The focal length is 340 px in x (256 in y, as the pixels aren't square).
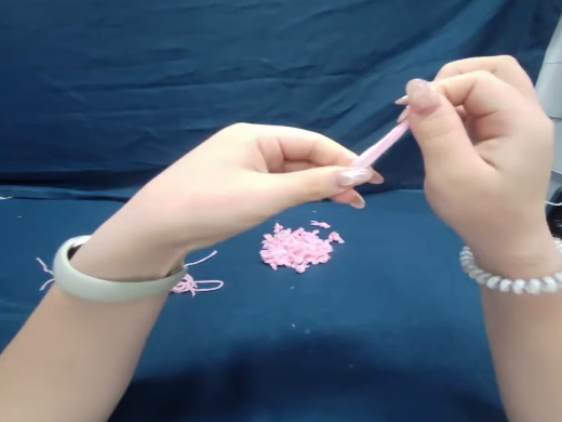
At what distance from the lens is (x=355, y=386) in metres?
0.296

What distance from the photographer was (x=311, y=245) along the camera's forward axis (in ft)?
1.723

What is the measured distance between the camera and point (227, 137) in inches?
6.42

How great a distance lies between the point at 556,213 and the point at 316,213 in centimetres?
41.7

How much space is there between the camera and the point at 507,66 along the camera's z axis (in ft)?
0.467

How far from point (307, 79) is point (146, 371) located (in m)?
0.618

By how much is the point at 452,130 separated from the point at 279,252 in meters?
0.395

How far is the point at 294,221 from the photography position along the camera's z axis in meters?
0.631

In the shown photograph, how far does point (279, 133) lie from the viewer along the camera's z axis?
0.165 m

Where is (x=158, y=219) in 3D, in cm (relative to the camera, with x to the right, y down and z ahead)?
(-5.2, 0.5, 15.3)

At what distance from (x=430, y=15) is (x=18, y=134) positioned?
0.833m

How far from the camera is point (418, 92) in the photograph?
0.450 feet

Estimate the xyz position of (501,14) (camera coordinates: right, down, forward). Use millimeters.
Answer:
(397, -471, 548)

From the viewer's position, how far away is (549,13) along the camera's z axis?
1.776ft

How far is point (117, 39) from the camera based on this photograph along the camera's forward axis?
565mm

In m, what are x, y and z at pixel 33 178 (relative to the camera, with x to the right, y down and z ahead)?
(-0.545, -0.100, 0.801)
